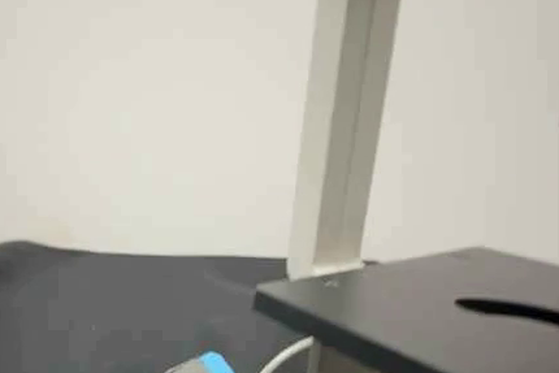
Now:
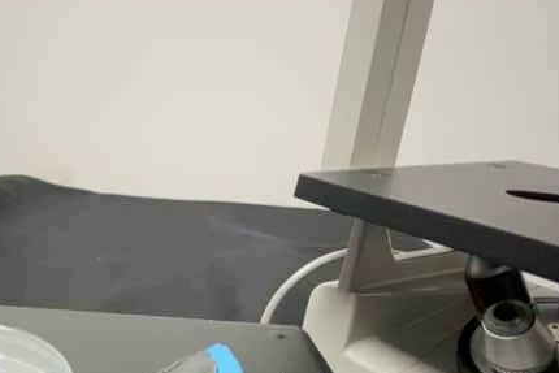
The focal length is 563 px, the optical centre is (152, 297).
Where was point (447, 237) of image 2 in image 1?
[387, 370]
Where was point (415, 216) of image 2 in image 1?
[358, 345]
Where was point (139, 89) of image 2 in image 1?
[132, 154]
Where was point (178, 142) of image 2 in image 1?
[172, 202]
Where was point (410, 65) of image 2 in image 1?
[363, 172]
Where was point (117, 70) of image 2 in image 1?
[111, 138]
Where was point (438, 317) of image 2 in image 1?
out of view
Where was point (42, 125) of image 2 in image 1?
[40, 191]
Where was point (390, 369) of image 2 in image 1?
out of view
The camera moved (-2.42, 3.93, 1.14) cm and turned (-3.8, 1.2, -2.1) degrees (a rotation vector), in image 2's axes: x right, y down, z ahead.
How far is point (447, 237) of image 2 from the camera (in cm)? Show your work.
Same point in image 1: (387, 370)
Lens distortion: small
With the camera's turn undone = (387, 370) rotated by (3.8, -1.2, 2.1) degrees = (370, 340)
Disparity in y = 340 - 237 = 103 px
Pixels from centre = 340 - 297 = 43 px
Depth = (focal length · move down - pixels from centre · move ahead) / disparity = (563 · 3.93 - 43 · 1.14) / 103 = (2212.59 - 49.02) / 103 = 2163.57 / 103 = 21.0 cm
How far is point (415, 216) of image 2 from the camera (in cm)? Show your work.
Same point in image 1: (358, 345)
Lens distortion: small
With the camera's turn undone = (358, 345) rotated by (3.8, -1.2, 2.1) degrees = (343, 315)
Disparity in y = 315 - 216 = 99 px
Pixels from centre = 315 - 297 = 18 px
Depth = (focal length · move down - pixels from centre · move ahead) / disparity = (563 · 3.93 - 18 · 1.14) / 99 = (2212.59 - 20.52) / 99 = 2192.07 / 99 = 22.1 cm
